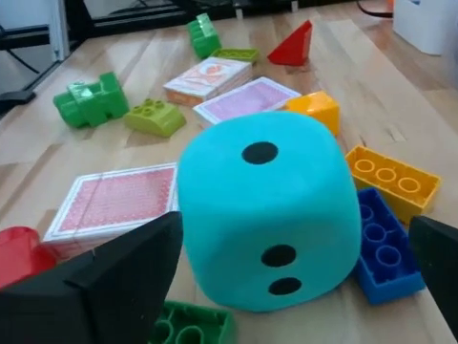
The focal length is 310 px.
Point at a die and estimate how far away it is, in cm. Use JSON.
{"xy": [267, 215], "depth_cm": 12.0}
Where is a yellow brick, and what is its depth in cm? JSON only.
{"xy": [393, 180], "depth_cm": 20.4}
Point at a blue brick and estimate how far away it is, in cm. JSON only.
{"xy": [381, 250], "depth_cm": 16.6}
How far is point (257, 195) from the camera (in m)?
0.123
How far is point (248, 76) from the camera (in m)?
0.388
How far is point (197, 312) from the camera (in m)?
0.152
